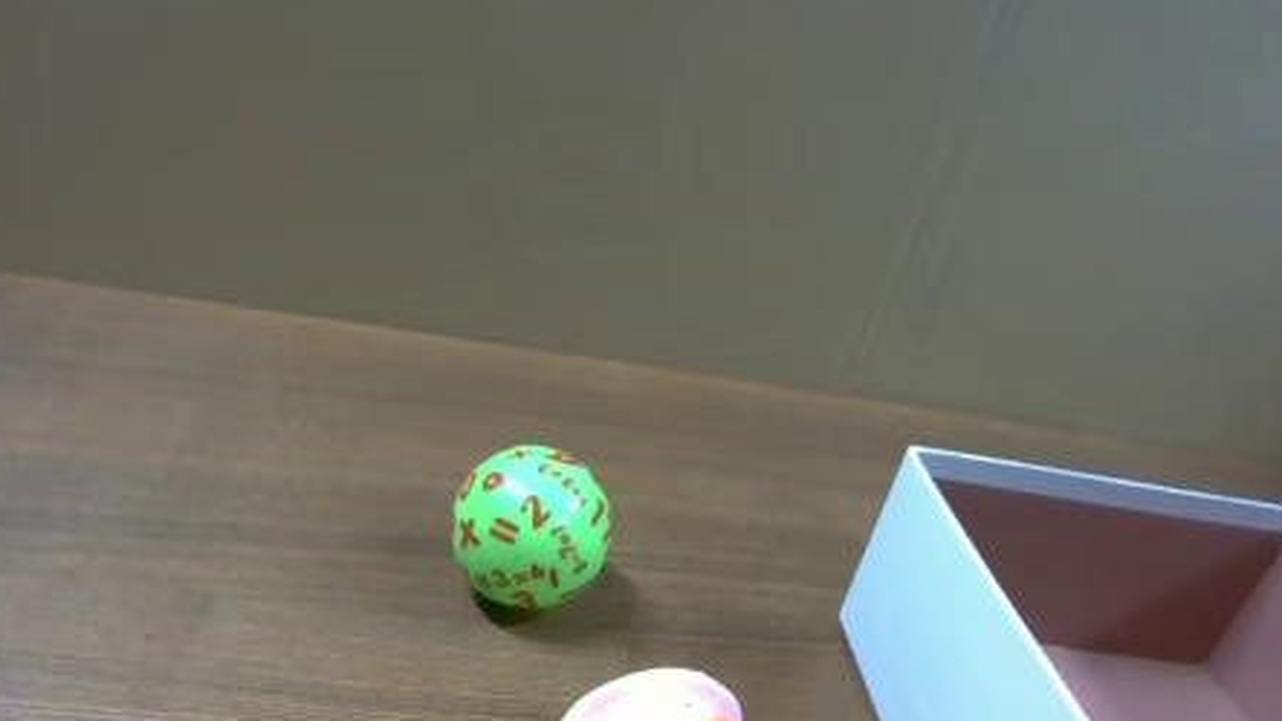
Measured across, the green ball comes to 2.4 inches.
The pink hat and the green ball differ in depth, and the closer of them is the pink hat.
